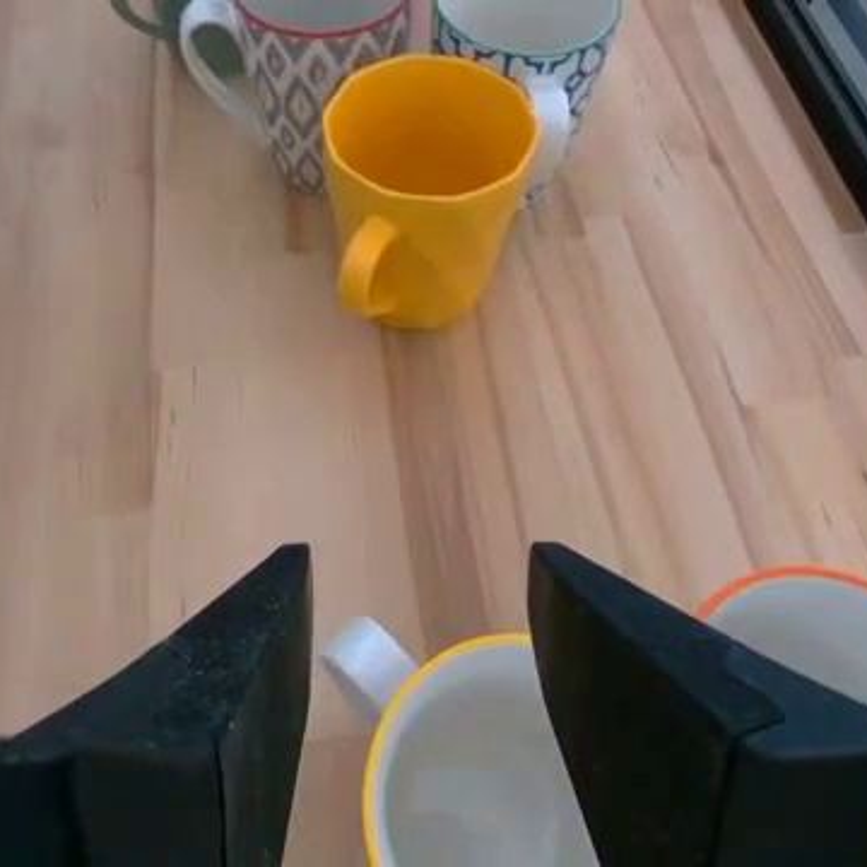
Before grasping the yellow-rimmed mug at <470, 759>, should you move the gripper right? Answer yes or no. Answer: Yes.
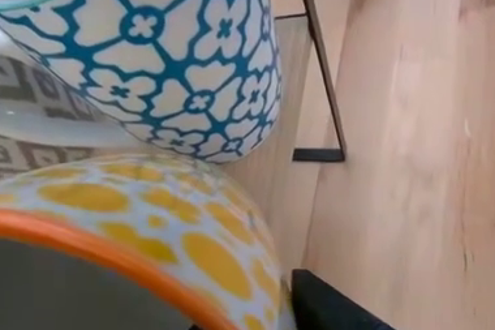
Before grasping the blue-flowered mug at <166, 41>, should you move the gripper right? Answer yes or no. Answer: No.
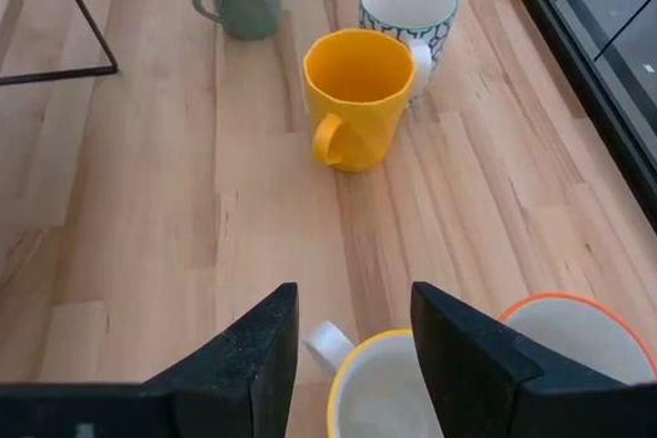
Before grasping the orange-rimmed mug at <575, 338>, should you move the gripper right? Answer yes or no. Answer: Yes.
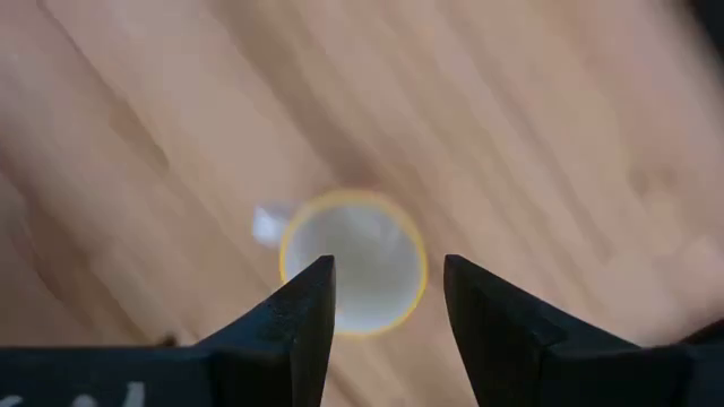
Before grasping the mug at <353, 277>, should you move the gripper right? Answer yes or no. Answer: No.
